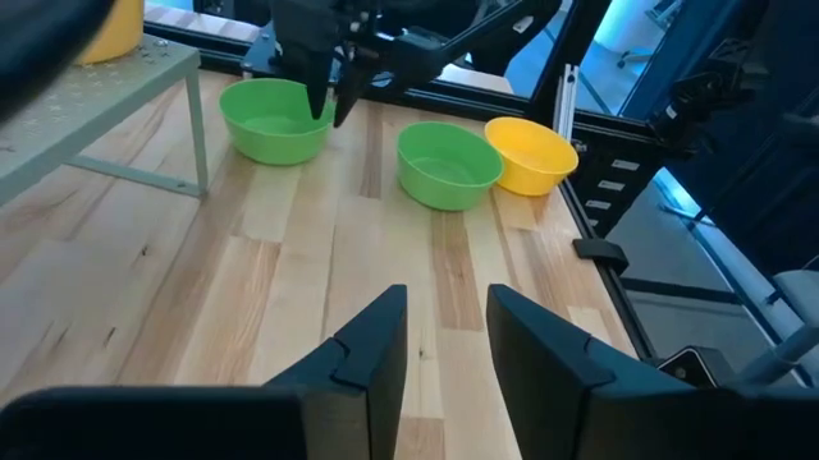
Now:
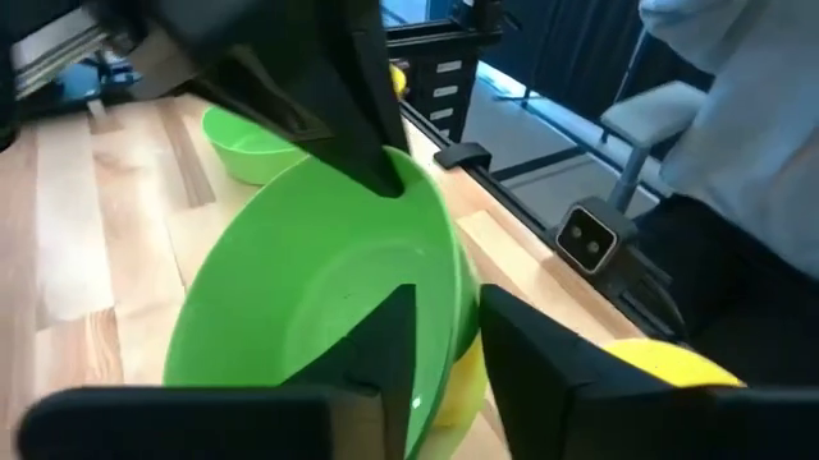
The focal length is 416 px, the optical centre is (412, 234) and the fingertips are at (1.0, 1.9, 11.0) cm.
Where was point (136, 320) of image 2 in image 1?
[291, 261]
